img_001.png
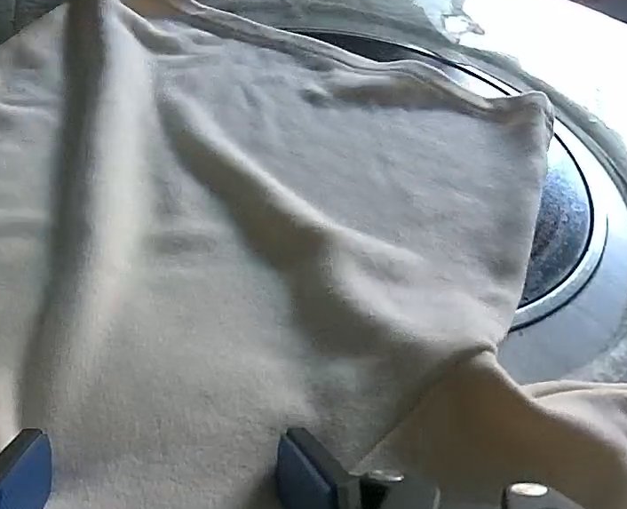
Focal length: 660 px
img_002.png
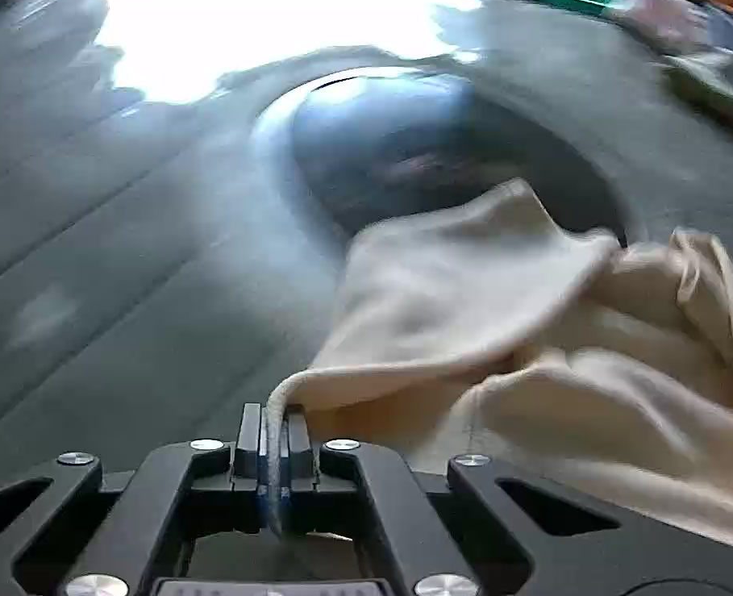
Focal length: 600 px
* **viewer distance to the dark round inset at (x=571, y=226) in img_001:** 28 centimetres
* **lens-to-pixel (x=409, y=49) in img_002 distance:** 45 centimetres
